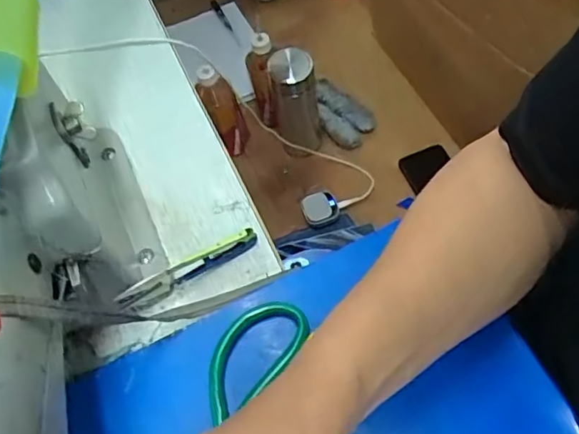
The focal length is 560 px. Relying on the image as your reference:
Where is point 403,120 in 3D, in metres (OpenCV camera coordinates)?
(0.210, -0.176, 1.012)

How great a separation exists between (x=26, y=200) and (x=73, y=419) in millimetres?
163

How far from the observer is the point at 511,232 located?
33.0 cm

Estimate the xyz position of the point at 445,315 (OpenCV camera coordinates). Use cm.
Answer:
(8.9, 5.6, 31.5)

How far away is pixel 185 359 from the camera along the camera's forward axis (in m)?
0.42

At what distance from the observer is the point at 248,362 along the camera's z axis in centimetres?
40.0

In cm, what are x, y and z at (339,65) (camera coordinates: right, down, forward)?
(9.5, -28.4, 103.9)

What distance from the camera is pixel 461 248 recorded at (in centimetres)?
31.8

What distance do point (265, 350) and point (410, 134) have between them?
678 mm

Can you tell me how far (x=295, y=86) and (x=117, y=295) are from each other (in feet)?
1.64

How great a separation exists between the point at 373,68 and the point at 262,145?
10.11 inches

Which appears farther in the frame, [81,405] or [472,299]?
[81,405]

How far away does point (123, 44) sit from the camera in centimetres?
59.8

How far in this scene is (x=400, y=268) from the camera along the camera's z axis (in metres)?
0.30

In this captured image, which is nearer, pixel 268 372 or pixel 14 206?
pixel 14 206

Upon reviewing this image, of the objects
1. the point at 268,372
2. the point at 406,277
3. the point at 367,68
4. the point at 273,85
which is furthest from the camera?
the point at 367,68

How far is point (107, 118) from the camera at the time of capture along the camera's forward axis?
56.5 cm

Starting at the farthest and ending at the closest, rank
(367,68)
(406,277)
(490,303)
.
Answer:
(367,68) > (490,303) > (406,277)

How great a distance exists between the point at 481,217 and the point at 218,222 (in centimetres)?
24.0

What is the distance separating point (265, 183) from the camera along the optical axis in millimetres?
955

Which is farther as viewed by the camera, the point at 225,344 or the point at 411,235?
the point at 225,344

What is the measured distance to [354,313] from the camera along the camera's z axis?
0.28m
